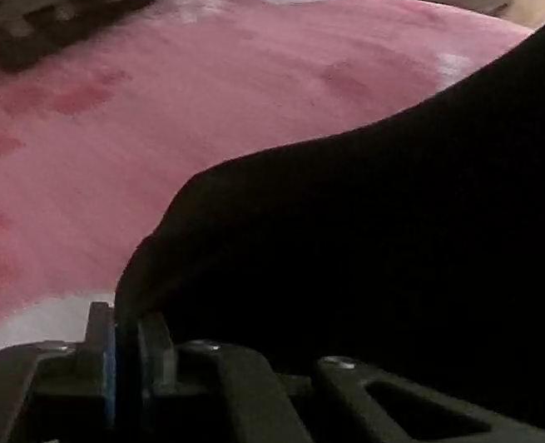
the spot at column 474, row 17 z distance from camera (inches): 19
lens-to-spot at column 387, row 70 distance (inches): 17
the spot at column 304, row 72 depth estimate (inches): 18
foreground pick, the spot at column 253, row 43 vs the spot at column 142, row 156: spot at column 142, row 156
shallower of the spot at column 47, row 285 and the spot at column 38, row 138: spot at column 47, row 285
